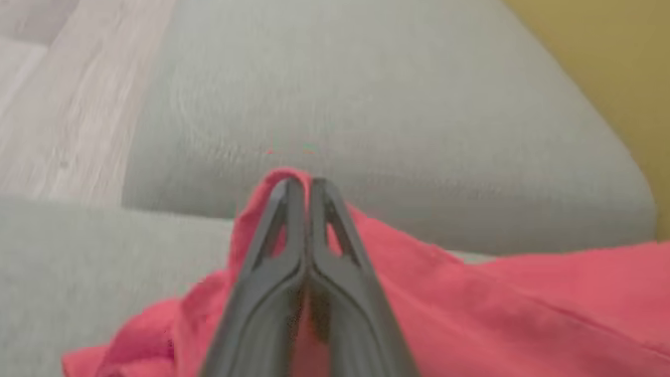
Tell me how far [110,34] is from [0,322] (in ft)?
3.292

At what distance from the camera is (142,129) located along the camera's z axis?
0.461 meters

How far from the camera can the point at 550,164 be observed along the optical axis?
0.511 meters

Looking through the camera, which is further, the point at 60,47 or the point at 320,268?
the point at 60,47

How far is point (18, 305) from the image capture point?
0.757 feet

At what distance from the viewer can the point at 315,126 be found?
1.453ft

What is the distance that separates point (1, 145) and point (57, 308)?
2.193ft

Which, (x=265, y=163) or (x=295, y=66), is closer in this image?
(x=265, y=163)

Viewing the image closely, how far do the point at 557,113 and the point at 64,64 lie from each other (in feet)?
2.933

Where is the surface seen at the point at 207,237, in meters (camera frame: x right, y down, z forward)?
(-0.078, 0.030, 0.300)

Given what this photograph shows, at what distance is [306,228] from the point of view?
0.087 metres

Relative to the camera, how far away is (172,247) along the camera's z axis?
0.286 metres

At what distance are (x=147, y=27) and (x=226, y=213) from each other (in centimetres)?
89.1

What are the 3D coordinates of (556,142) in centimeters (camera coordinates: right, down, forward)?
(23.7, -5.0, 53.8)

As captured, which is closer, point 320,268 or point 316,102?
point 320,268

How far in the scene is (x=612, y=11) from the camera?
2.314ft

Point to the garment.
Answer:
(564, 341)

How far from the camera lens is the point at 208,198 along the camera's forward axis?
417 mm
